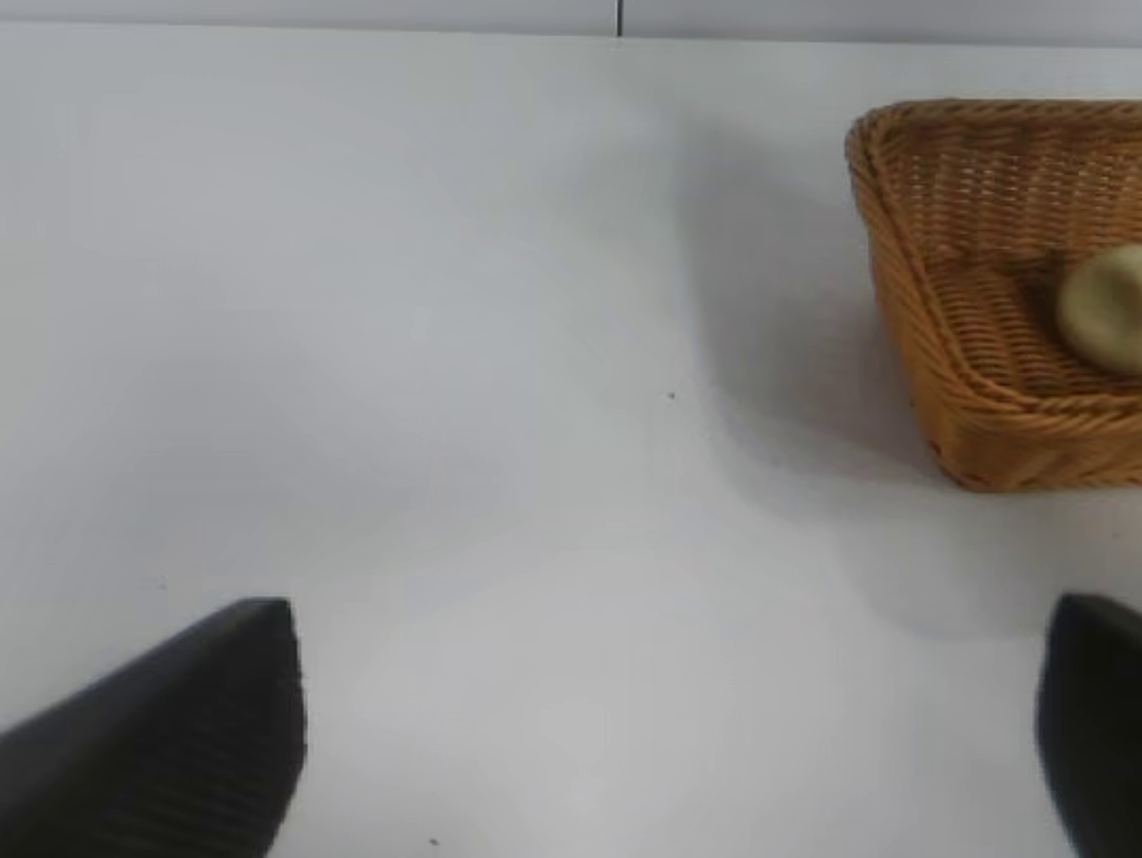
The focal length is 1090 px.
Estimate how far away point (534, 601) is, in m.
0.411
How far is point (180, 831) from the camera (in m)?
0.097
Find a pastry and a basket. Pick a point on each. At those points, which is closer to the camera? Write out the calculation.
Pastry: pixel (1128, 308), depth ≈ 48.7 cm
Basket: pixel (1096, 420), depth ≈ 36.8 cm
Compare the depths: 36.8 < 48.7
Answer: basket
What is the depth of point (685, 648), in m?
0.402
